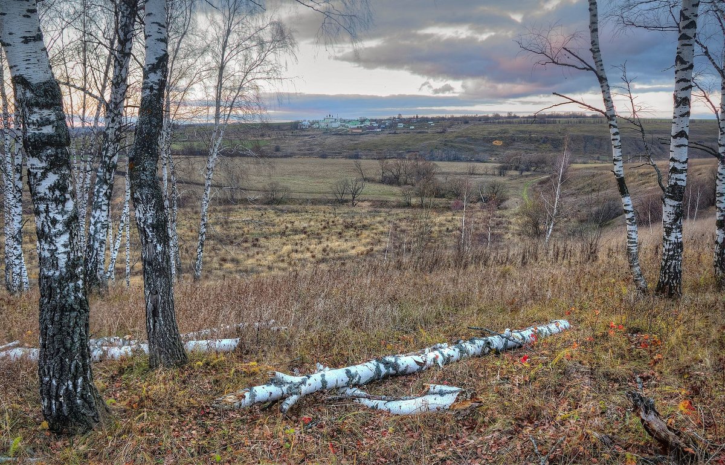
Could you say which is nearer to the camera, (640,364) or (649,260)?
(640,364)

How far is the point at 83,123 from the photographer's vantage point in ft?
30.5

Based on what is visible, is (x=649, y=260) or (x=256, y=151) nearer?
(x=649, y=260)

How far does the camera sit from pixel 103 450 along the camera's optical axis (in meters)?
3.16

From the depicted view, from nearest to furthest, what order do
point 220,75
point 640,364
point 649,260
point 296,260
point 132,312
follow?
point 640,364
point 132,312
point 649,260
point 220,75
point 296,260

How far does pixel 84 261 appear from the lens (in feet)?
11.6

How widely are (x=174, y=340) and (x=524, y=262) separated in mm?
10036

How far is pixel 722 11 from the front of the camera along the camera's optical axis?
7.40 m

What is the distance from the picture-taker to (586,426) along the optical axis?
3205 millimetres

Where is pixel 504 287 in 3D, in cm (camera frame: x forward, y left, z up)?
(823, -305, -118)

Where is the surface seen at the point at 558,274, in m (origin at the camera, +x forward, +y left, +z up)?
(8.91, -4.57, -0.99)

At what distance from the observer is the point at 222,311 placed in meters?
6.54

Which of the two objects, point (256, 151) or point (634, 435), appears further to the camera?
point (256, 151)

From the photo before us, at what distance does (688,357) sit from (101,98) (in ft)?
35.8

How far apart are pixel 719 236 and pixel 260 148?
14.3m

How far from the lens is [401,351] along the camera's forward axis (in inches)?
214

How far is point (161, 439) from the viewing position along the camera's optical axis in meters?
3.38

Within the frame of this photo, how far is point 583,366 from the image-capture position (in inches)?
171

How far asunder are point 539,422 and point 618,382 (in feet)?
4.08

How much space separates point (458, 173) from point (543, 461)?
69.1 metres

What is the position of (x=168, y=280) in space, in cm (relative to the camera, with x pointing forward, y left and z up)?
(446, 226, -56)

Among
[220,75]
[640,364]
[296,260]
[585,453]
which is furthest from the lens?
[296,260]

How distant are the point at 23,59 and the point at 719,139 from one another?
10.8 m
